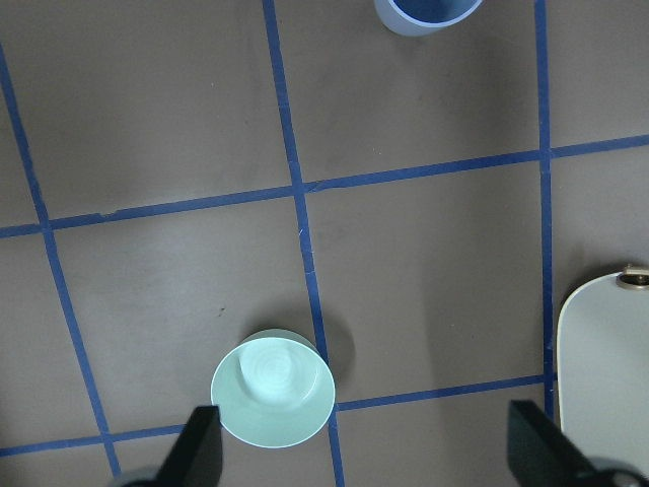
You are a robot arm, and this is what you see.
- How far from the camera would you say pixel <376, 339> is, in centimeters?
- 48.9 centimeters
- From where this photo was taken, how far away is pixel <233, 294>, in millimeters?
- 473 millimeters
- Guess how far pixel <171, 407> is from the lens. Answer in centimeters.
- 50.3 centimeters
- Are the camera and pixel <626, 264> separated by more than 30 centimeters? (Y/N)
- Y
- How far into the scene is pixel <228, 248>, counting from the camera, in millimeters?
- 461 millimeters
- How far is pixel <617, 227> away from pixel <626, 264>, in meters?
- 0.041 meters
